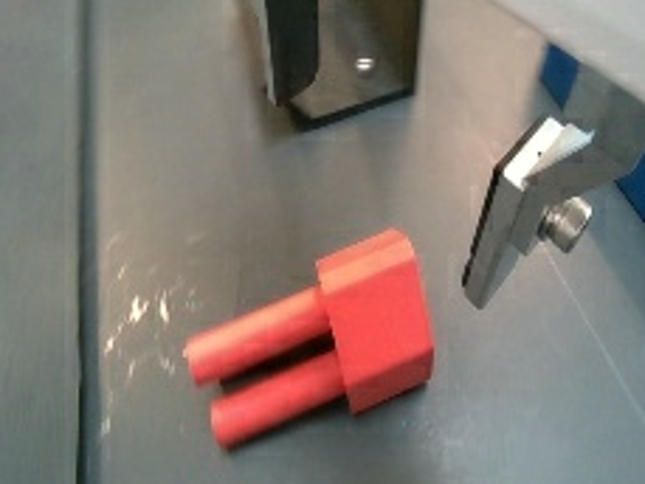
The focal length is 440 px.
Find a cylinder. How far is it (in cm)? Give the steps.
Location: (257, 409)
Endpoints: (212, 428), (338, 373)
Span in pixels = sqrt((338 - 212)^2 + (428 - 373)^2) = 137 px
Actual span ≈ 5.8 cm
Depth = focal length * actual span / span in pixels = 440 * 5.8 / 137 = 18.6 cm
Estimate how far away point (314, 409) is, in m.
0.211
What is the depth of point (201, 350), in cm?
18.3
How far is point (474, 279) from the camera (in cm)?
13.1
